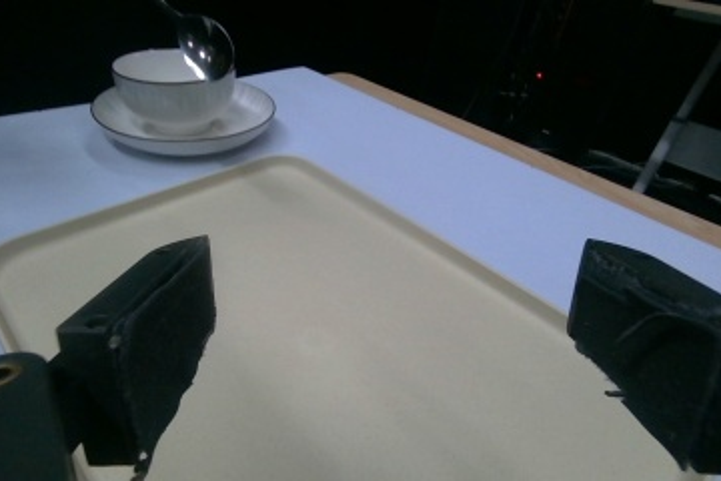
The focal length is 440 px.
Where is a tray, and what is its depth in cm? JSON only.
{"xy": [393, 369], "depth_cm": 25.0}
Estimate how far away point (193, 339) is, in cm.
8.3
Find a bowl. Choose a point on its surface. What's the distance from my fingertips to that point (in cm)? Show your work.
Where the fingertips would meet: at (382, 265), depth: about 11.2 cm
Bowl: at (175, 103), depth: about 39.6 cm
Forward = object depth - fingertip depth = 39.6 - 11.2 = 28.4 cm
Right of the fingertips: about -16.6 cm
Down from the fingertips: about -13.1 cm
Distance = sqrt(forward^2 + right^2 + down^2) = sqrt(28.4^2 + (-16.6)^2 + (-13.1)^2) = 35.4 cm
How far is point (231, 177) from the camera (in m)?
0.39
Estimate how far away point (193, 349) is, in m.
0.08
